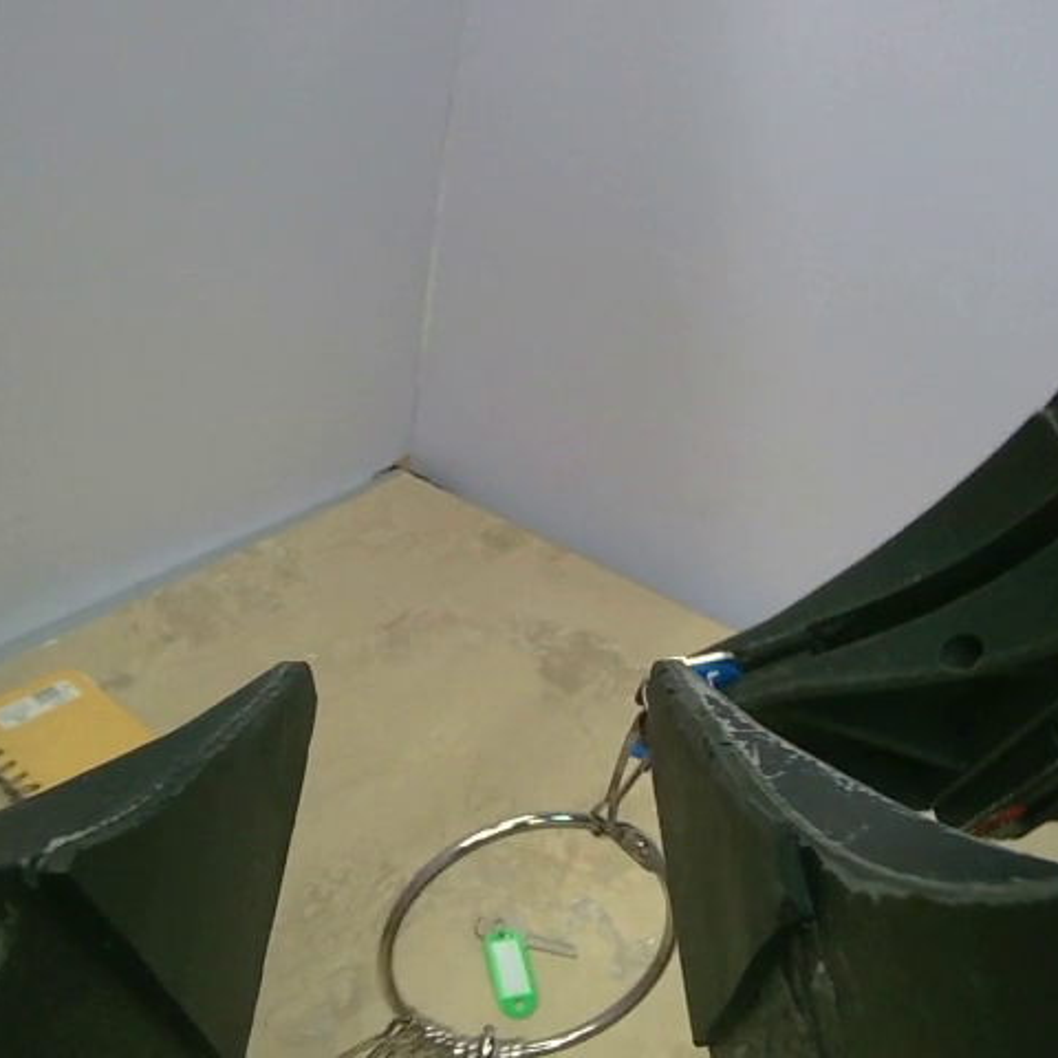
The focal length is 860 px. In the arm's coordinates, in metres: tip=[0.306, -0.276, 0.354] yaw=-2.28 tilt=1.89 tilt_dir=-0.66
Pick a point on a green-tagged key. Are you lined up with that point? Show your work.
Green-tagged key: pixel (508, 957)
Going straight down, the gripper lands: below the picture
Gap right in the picture ≈ 0.050 m
Gap up in the picture ≈ 0.178 m
Picture right, in the arm's axes = (cos(yaw), sin(yaw)) = (cos(-2.28), sin(-2.28)) = (-0.651, -0.759)
Picture up, in the arm's axes = (-sin(yaw), cos(yaw)) = (0.759, -0.651)
Move = gap right × picture right + gap up × picture up = 0.050 × (-0.651, -0.759) + 0.178 × (0.759, -0.651) = (0.103, -0.154) m
Target = tip + move = (0.306, -0.276) + (0.103, -0.154) = (0.409, -0.430) m
Distance to move = √(0.103² + (-0.154)²) = 0.185 m
Lined up (within 0.02 m)? 0.185 ≥ 0.02, so no
